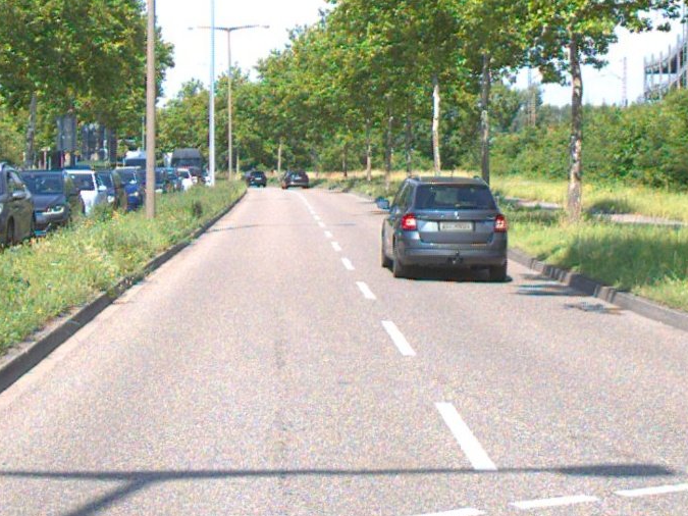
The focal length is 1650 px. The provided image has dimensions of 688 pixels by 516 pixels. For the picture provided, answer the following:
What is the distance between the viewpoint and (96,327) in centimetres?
1487

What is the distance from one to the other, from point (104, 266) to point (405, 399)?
27.1 ft

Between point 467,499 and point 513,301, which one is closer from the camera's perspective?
point 467,499

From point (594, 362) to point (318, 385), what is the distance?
283cm

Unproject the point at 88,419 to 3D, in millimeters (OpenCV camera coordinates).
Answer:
(-1485, 891, 9571)

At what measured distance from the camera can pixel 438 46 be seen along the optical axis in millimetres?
53859

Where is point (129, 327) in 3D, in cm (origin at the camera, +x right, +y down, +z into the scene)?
(-194, 60, 1488)

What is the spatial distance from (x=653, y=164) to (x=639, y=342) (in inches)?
2291

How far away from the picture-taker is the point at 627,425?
9.84m

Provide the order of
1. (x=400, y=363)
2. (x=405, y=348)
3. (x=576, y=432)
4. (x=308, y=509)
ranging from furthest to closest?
(x=405, y=348) > (x=400, y=363) > (x=576, y=432) > (x=308, y=509)

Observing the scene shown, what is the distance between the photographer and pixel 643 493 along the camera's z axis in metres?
7.83

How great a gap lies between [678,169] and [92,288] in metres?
51.6

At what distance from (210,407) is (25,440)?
1.59 metres

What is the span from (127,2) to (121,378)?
64.4m

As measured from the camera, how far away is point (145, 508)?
7.18 meters

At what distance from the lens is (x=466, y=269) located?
2523 cm

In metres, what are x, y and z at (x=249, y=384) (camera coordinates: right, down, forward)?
(-0.65, 0.83, 11.31)

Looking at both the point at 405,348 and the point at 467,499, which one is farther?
the point at 405,348

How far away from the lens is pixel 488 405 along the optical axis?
10.6 metres

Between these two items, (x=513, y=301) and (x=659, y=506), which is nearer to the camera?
(x=659, y=506)

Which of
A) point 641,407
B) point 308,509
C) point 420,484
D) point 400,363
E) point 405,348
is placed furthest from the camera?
point 405,348

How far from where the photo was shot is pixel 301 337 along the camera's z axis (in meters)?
14.5

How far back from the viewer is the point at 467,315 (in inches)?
681
